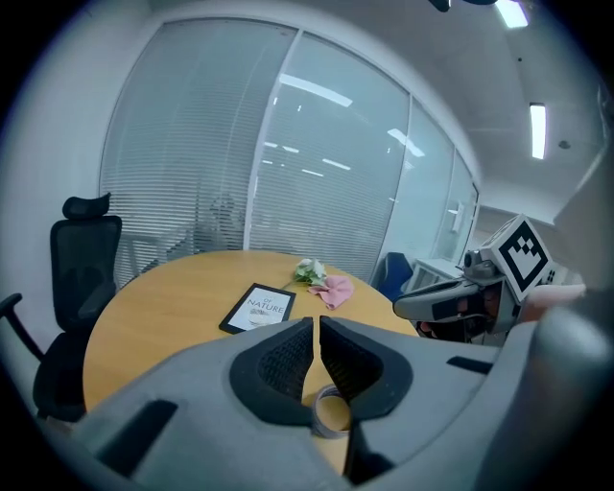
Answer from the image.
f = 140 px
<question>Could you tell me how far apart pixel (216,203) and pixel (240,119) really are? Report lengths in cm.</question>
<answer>About 49.4 cm</answer>
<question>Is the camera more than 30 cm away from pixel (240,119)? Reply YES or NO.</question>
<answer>YES</answer>
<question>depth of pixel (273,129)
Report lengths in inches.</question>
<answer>About 26.4 in</answer>
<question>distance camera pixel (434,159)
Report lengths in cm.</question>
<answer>About 113.7 cm</answer>
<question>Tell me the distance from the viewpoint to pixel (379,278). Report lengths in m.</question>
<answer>About 1.286 m</answer>
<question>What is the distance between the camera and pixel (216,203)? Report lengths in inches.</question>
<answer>About 27.9 in</answer>
